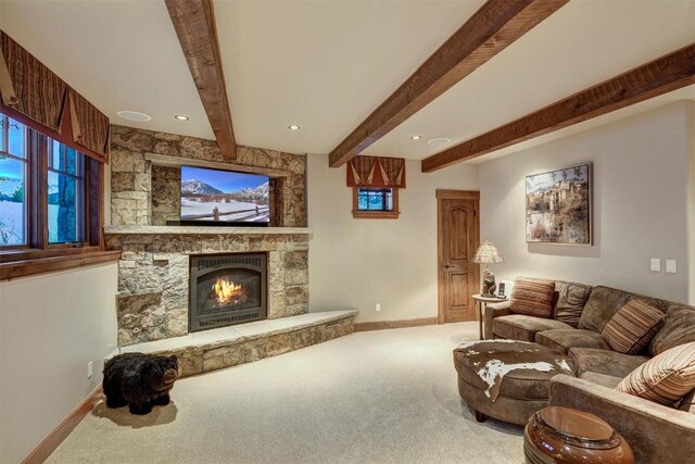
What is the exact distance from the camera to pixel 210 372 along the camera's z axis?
11.5ft

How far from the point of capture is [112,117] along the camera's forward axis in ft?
10.6

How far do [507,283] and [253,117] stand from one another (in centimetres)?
402

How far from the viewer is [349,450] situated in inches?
87.3

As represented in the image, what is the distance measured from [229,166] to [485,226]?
3.95 meters

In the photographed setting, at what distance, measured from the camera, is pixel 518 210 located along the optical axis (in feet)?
15.7

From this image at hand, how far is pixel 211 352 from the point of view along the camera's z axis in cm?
353

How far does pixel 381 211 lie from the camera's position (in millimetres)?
5152

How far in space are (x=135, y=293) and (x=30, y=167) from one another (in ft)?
5.10

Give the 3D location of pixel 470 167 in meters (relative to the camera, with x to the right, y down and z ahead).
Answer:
(2.05, -1.06, 5.58)

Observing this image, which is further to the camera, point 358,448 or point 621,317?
point 621,317

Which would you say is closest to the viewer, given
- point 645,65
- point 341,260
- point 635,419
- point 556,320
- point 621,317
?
point 635,419

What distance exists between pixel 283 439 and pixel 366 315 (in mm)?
2812

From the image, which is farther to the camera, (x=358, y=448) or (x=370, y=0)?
(x=358, y=448)

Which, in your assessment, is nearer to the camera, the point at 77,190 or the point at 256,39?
the point at 256,39

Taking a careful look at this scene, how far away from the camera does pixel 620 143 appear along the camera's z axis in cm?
347

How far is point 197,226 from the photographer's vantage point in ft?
12.8

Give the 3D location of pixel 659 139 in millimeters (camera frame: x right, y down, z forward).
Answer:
(2893, -855, 3111)

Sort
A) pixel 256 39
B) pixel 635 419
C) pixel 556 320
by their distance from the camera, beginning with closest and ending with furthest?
pixel 635 419 < pixel 256 39 < pixel 556 320

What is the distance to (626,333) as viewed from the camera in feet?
9.10

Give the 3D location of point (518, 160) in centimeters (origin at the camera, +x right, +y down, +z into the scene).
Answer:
(244, -102, 479)

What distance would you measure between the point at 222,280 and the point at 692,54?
15.1ft

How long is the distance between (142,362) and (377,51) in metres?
2.91
